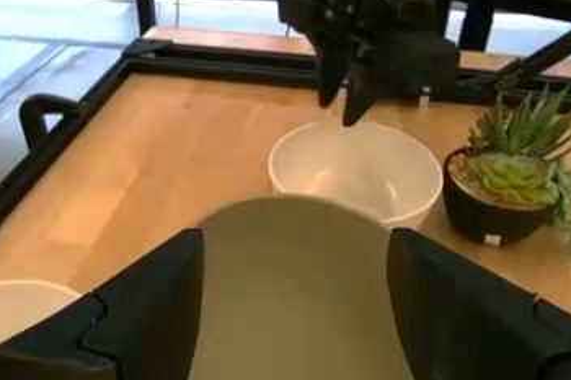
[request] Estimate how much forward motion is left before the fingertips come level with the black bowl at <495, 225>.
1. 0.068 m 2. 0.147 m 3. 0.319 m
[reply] 3
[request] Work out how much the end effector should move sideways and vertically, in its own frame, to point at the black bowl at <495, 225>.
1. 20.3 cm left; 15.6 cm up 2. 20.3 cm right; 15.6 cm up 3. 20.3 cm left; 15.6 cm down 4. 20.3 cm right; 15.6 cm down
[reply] 4
